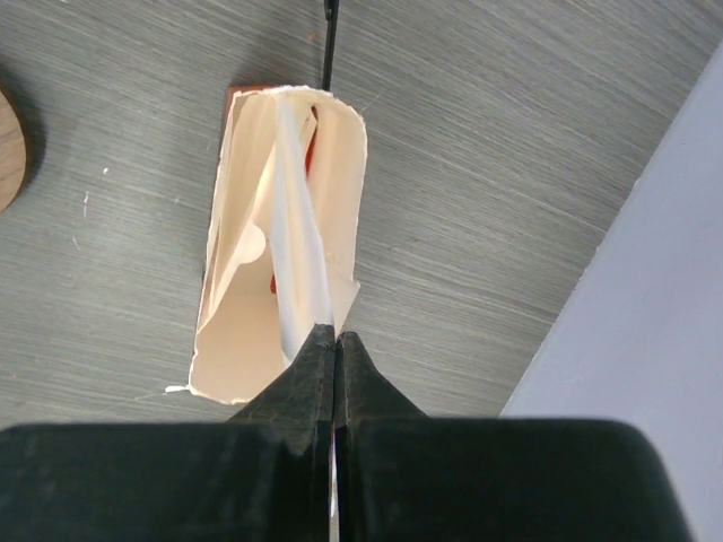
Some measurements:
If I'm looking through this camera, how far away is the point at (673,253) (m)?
about 0.389 m
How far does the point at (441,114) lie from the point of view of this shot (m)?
about 0.338 m
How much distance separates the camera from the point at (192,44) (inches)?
about 11.0 in
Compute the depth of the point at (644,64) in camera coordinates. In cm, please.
about 37.0 cm
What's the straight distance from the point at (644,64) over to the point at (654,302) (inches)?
about 7.1 in
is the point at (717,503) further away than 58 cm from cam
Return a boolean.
false
